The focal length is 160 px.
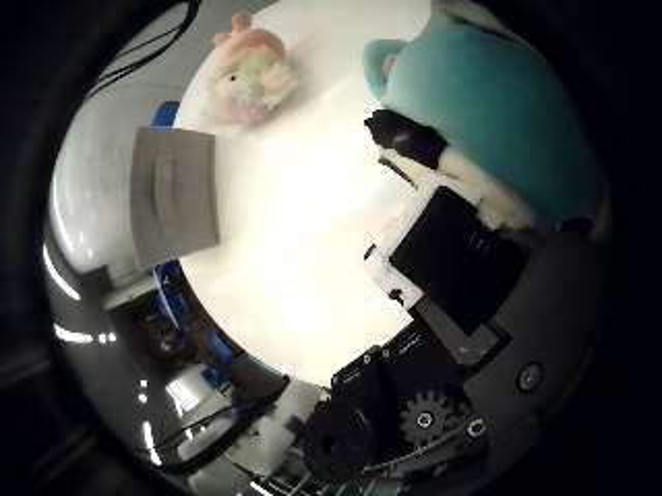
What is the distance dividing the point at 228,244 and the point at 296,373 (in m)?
0.301

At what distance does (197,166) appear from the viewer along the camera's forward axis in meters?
0.199

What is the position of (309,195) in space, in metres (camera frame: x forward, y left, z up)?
(0.164, 0.020, 0.054)

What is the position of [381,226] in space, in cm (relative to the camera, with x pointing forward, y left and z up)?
(14.0, -5.0, 1.7)

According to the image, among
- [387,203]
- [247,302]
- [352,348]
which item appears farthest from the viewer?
[247,302]

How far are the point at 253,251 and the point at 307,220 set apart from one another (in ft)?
0.370

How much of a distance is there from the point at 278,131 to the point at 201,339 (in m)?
6.214

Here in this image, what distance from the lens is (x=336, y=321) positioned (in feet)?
0.622

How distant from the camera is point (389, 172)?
125mm

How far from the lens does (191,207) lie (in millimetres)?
202

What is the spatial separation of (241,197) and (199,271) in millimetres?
311

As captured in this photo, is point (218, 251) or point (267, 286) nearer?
point (267, 286)

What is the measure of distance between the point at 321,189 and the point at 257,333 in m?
0.320

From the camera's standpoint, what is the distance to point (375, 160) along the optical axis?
12.8cm

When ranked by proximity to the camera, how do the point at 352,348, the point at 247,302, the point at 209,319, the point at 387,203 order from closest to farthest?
the point at 387,203, the point at 352,348, the point at 247,302, the point at 209,319

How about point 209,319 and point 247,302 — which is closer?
point 247,302

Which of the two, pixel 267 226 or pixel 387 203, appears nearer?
pixel 387 203

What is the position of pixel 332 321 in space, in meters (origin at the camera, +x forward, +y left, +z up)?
(0.193, -0.005, -0.103)

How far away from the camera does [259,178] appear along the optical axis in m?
0.189

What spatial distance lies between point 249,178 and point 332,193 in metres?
0.132

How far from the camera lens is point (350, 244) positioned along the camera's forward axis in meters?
0.158

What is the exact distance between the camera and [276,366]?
0.300 metres

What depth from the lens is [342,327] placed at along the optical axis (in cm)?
18.8
